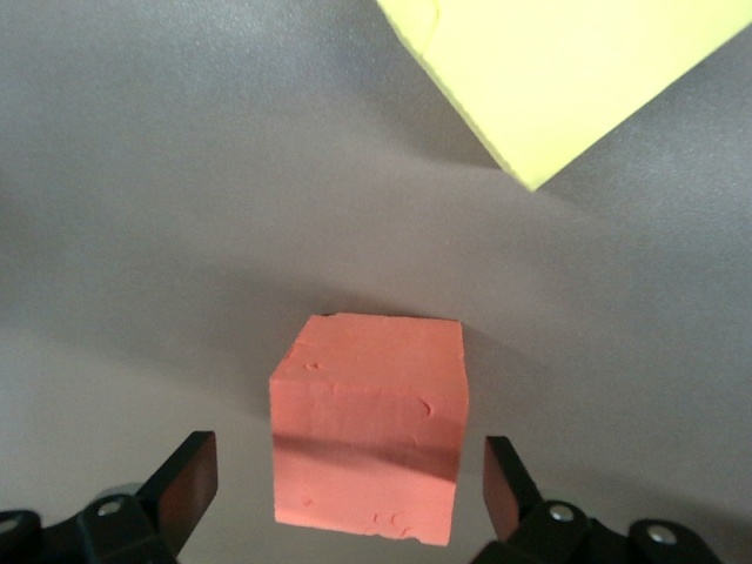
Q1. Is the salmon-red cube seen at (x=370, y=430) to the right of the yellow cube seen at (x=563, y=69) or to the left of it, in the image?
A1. left

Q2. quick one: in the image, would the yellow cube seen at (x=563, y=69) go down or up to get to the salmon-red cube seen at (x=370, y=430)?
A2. down

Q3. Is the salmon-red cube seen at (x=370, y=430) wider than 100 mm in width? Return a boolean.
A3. false

